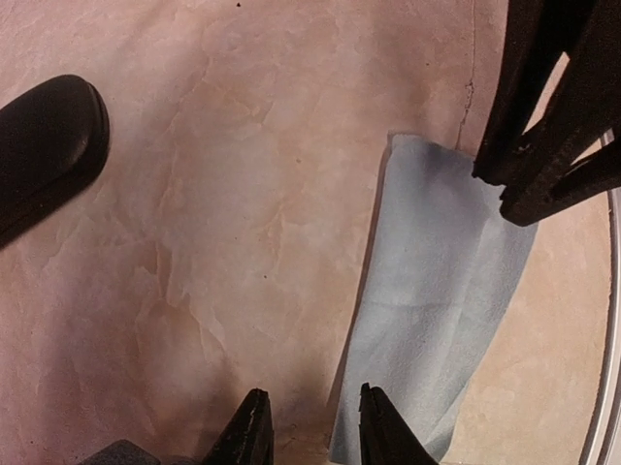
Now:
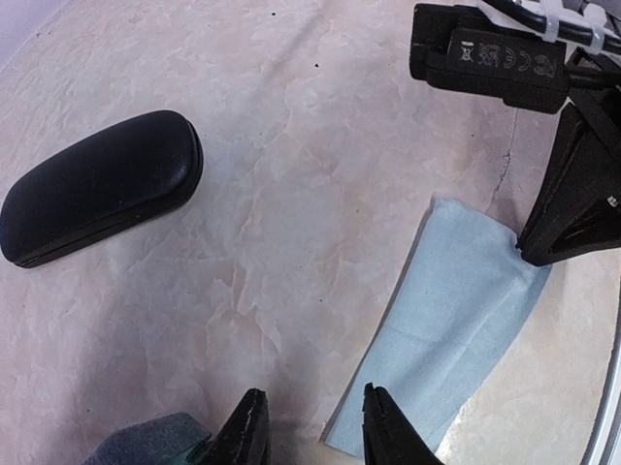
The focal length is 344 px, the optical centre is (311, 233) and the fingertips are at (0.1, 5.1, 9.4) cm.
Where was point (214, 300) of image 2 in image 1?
[139, 294]
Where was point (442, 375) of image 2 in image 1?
[445, 347]
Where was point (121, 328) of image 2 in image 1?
[45, 342]
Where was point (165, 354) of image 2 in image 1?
[95, 366]
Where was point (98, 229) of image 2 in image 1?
[3, 228]
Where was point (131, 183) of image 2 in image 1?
[29, 167]
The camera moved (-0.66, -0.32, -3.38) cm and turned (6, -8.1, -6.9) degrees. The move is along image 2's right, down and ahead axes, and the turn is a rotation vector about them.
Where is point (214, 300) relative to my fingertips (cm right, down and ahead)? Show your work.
Match in image 1: (139, 294)
Lens distortion: too large to triangulate
Depth by eye ≈ 16.8 cm
Right of the camera ≈ -4.9 cm
Down from the camera ≈ 3.5 cm
Offset = (right, down, depth) - fingertips = (-4.9, 3.5, 16.8) - (0.1, 5.1, 9.4) = (-5.0, -1.6, 7.4) cm
Would the fingertips close on that exact spot? no
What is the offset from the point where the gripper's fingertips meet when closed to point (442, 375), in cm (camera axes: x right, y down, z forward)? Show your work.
Match in image 1: (445, 347)
Lens distortion: too large to triangulate
Depth by eye ≈ 14.6 cm
Right of the camera ≈ 6.3 cm
Down from the camera ≈ 6.8 cm
Offset = (right, down, depth) - fingertips = (6.3, 6.8, 14.6) - (0.1, 5.1, 9.4) = (6.2, 1.7, 5.2) cm
Would the fingertips close on that exact spot? no
